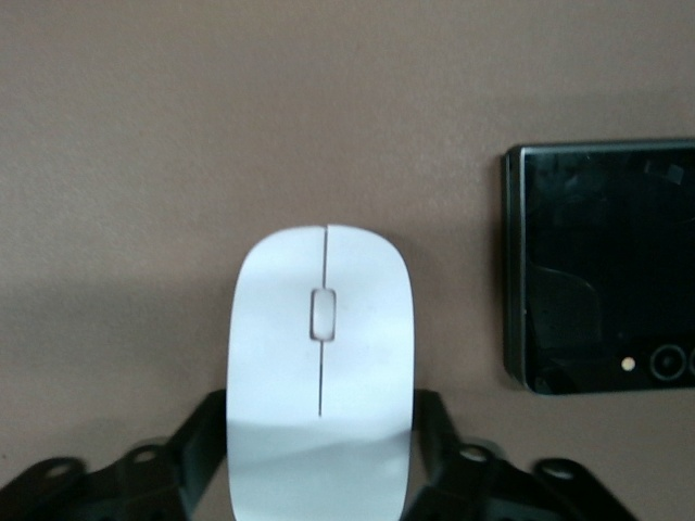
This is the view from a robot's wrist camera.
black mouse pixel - Not in frame
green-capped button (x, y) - Not in frame
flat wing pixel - Can't see any flat wing
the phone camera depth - 5.3 in
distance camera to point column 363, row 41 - 5.5 in
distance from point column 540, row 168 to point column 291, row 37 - 3.6 in
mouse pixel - column 321, row 337
